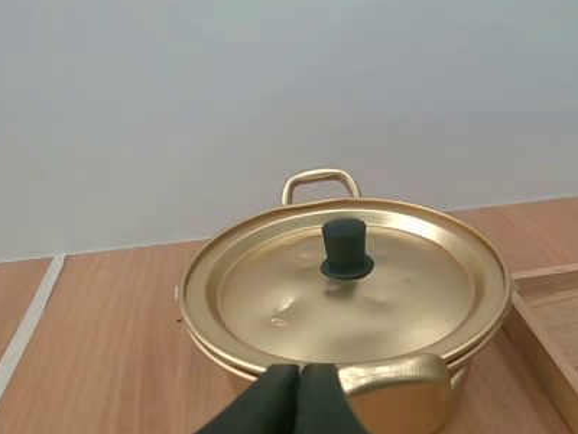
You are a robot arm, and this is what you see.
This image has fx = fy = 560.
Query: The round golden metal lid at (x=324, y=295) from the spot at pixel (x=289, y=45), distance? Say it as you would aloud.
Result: nine inches
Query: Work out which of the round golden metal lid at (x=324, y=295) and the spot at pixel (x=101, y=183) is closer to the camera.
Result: the round golden metal lid at (x=324, y=295)
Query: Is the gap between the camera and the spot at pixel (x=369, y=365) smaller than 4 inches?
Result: no
